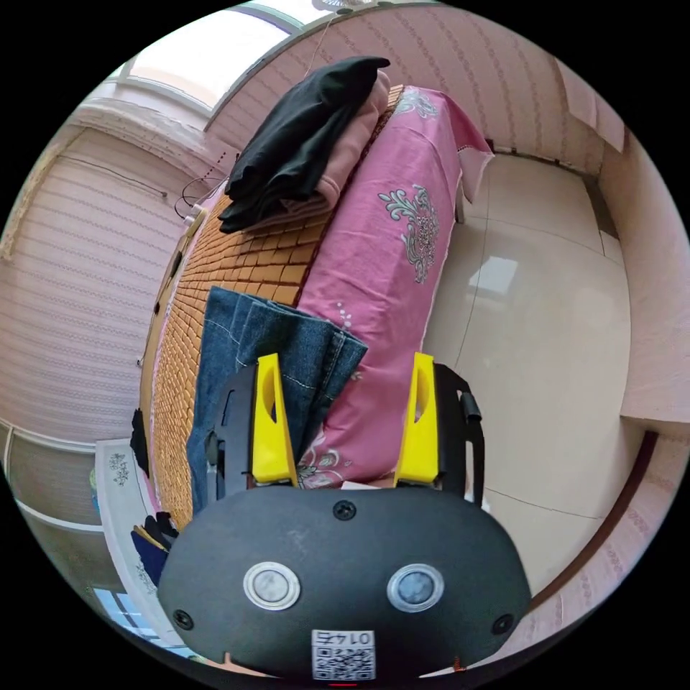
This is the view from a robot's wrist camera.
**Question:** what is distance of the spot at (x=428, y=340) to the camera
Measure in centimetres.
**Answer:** 74.9 centimetres

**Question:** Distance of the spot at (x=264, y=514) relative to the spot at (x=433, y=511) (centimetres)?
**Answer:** 4.6 centimetres

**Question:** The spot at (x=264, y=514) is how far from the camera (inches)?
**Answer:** 1.6 inches

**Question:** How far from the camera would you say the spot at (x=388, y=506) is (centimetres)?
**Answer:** 4.4 centimetres

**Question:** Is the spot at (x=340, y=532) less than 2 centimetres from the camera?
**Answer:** no

